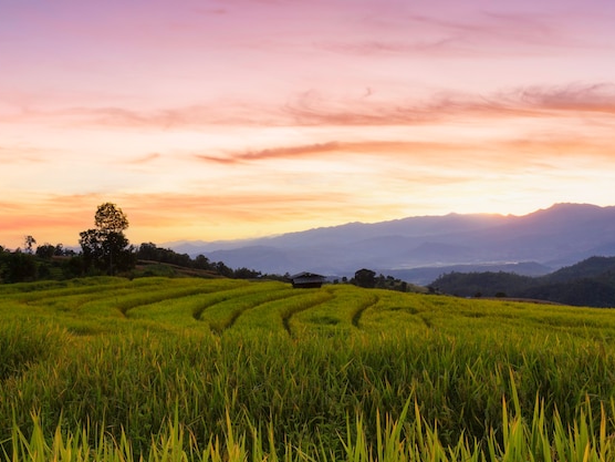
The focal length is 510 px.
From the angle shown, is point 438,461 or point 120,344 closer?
point 438,461

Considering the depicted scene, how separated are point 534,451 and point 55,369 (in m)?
5.47

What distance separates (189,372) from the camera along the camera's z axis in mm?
5460

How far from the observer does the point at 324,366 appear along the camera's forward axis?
18.7 ft

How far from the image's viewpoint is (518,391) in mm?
4748

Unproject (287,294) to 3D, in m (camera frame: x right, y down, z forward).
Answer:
(-2.12, 6.55, 53.02)

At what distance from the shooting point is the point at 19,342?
8235 mm

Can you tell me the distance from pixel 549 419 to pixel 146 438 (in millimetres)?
3587

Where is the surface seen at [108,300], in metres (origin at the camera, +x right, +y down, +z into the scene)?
(-17.45, 6.14, 45.12)

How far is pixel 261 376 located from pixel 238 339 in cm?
200

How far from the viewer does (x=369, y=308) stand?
39.7 metres

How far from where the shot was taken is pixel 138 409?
4.86 m

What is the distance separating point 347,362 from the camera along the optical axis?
5410 millimetres

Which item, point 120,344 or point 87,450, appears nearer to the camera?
point 87,450

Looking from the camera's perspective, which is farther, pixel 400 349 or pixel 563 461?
pixel 400 349

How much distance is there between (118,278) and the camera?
6652 centimetres

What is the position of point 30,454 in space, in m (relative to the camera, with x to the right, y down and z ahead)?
(-1.49, 1.20, 2.76)

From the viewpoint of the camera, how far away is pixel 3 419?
16.6ft

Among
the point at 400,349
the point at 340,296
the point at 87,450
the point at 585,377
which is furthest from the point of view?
the point at 340,296

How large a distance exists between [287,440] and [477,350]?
2.81 metres

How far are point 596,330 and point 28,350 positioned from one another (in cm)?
2758

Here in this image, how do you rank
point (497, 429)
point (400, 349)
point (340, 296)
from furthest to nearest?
1. point (340, 296)
2. point (400, 349)
3. point (497, 429)

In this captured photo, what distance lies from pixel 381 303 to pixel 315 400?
39454 millimetres
